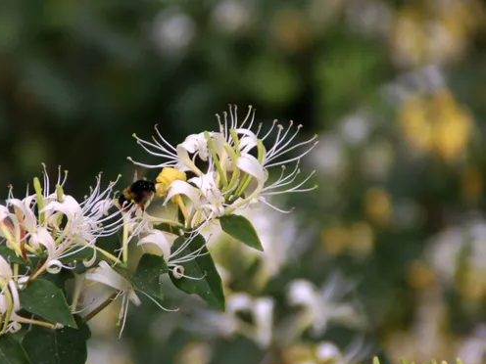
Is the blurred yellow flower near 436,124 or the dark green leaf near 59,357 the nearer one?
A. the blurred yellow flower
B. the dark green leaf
B
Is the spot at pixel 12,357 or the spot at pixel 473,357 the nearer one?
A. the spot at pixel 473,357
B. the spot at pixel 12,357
B
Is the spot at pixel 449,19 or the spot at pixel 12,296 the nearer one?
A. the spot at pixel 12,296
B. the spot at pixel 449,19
A
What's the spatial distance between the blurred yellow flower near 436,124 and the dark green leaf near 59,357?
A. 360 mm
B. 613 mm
B
